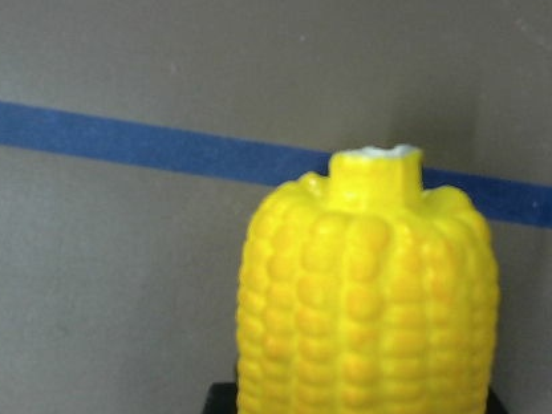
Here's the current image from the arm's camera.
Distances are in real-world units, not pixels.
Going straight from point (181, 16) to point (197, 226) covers 4.8 cm.
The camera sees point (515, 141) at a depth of 14.0 cm.
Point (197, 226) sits 14.7 cm from the camera.
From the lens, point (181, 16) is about 13.6 cm away.
